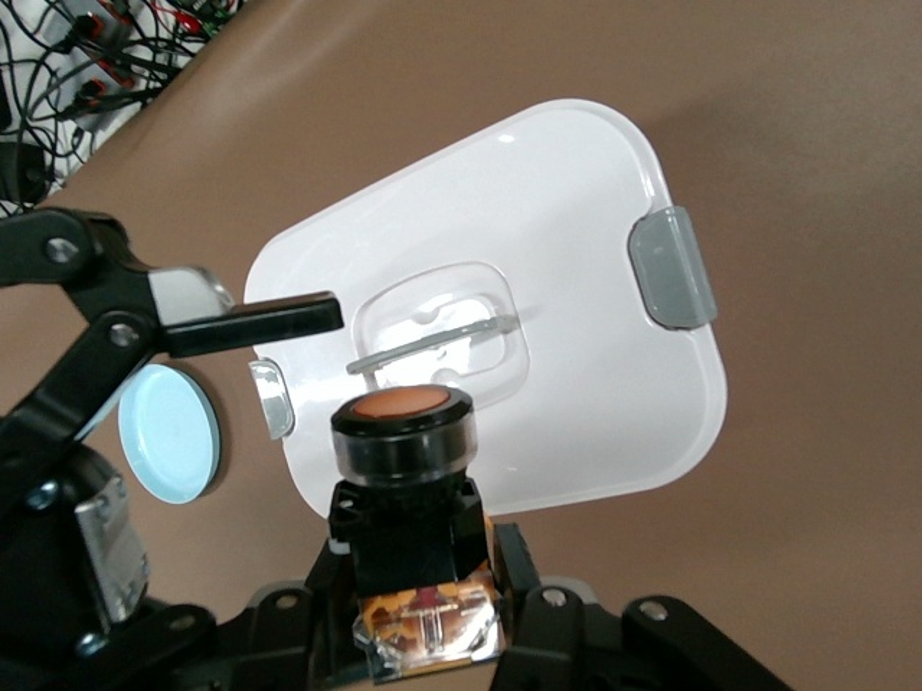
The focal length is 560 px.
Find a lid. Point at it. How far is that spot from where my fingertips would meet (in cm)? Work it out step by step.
Where the fingertips would meet: pixel (427, 550), depth: about 16.4 cm
Lid: pixel (481, 269), depth: about 35.4 cm
Ahead = object depth - fingertip depth = 35.4 - 16.4 = 19.0 cm
Right of the fingertips: about 2.2 cm
Down from the fingertips: about -10.9 cm
Total distance = sqrt(ahead^2 + right^2 + down^2) = sqrt(19.0^2 + 2.2^2 + (-10.9)^2) = 22.0 cm
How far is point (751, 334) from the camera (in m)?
0.431
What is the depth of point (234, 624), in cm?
11.5
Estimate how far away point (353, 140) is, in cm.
56.6
